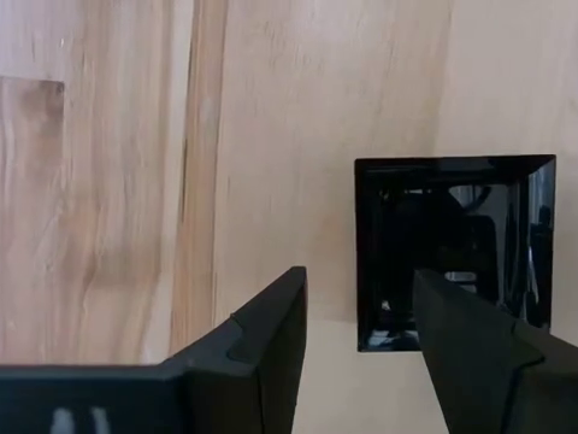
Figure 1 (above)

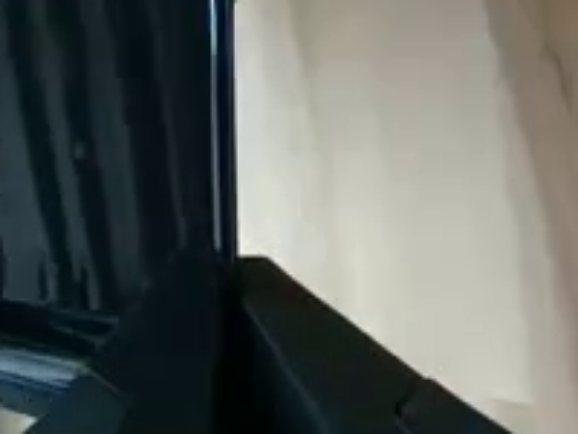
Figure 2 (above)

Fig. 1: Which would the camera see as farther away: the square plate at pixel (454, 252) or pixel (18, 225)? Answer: Pixel (18, 225) is deeper.
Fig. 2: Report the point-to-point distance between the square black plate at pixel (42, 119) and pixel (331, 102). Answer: Somewhere around 205 mm.
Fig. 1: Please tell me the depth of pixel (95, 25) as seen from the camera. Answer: 148 mm or so.
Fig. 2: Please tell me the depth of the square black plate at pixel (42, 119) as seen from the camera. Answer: 133 mm, roughly.
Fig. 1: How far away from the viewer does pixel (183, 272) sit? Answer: That's 151 mm.
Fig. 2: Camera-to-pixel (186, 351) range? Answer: 79 mm or so.
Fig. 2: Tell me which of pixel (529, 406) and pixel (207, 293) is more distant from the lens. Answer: It's pixel (529, 406).
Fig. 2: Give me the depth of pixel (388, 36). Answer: Depth: 309 mm.
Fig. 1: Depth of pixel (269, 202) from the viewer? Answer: Around 146 mm.
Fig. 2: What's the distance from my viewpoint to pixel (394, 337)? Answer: Maybe 334 mm.
